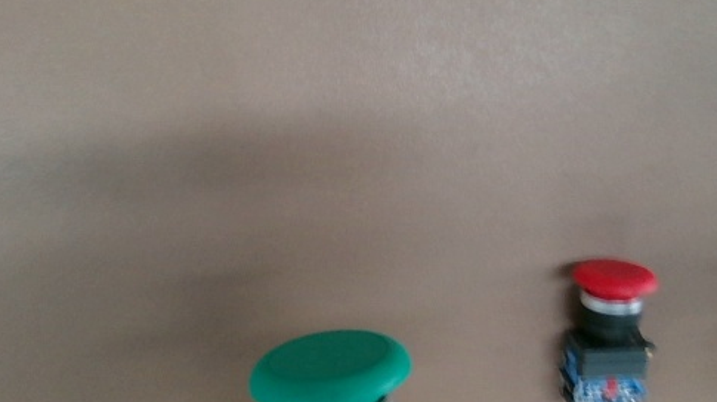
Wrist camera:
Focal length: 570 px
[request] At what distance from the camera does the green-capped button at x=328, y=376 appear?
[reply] Around 12.7 cm.
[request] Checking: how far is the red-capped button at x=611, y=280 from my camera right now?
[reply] Maybe 26.4 cm.
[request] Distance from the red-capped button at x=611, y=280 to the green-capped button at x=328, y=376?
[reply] Around 18.0 cm.
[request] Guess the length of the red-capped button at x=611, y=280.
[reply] Probably 3.7 cm.
